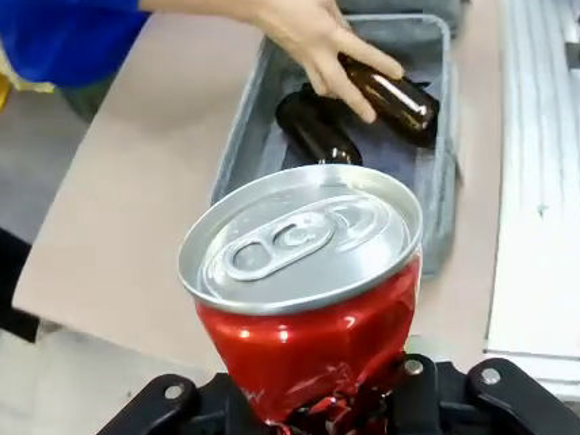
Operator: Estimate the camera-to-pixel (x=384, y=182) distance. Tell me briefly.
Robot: 10.8 centimeters from the camera.
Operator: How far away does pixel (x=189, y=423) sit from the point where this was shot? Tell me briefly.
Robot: Estimated at 10.1 centimeters.
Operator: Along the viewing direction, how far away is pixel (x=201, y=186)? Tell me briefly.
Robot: 59.4 centimeters.
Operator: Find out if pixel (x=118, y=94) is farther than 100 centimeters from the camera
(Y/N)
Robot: N
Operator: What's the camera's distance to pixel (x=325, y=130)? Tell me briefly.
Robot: Pixel (x=325, y=130) sits about 52.2 centimeters away.
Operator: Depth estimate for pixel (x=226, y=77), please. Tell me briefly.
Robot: I'd estimate 66.9 centimeters.
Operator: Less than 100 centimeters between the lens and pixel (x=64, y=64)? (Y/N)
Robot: Y
